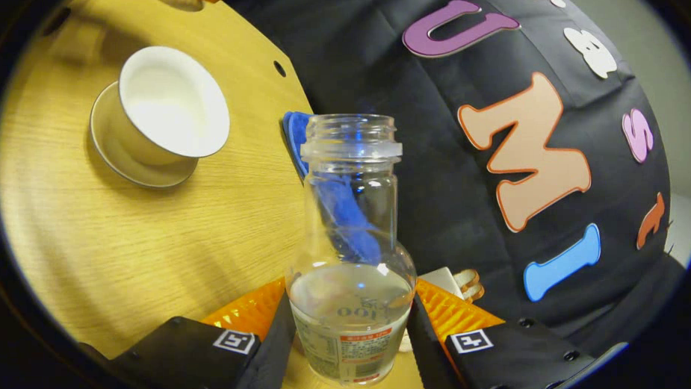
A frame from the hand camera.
<question>Nearer to camera: the spot at pixel <391, 95>, or the spot at pixel <381, 205>?</question>
<answer>the spot at pixel <381, 205></answer>
<question>Nearer to camera: the spot at pixel <361, 172>, or the spot at pixel <403, 229>?</question>
<answer>the spot at pixel <361, 172></answer>
<question>Can you tell how far the spot at pixel <539, 74> is from the camera?</question>
<answer>approximately 42.4 cm</answer>
<question>How much distance separates the camera from the spot at pixel <443, 136>?</question>
<answer>approximately 53.6 cm</answer>
<question>What depth does the camera see the spot at pixel <406, 121> at?</question>
<answer>approximately 56.6 cm</answer>
<question>what's the real distance the spot at pixel <403, 229> to the spot at pixel <406, 121></question>
<answer>approximately 31.0 cm</answer>
